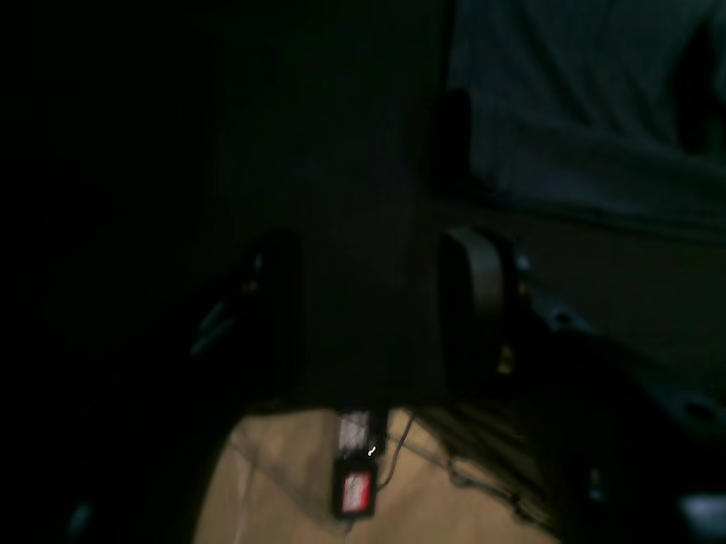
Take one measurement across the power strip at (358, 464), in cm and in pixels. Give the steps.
True span ≈ 9.9 cm
Edge pixels: (333, 463), (378, 466)
Apparent span = √((378 − 333)² + (466 − 463)²) = 45 px
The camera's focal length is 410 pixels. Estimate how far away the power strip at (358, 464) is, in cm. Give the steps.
Distance = focal length × true span ÷ apparent span = 410 × 9.9 ÷ 45 = 90.2 cm
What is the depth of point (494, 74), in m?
0.219
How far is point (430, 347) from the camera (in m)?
0.204
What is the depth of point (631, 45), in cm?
25.8
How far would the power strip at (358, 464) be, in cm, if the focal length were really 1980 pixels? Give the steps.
Distance = focal length × true span ÷ apparent span = 1980 × 9.9 ÷ 45 = 435.6 cm
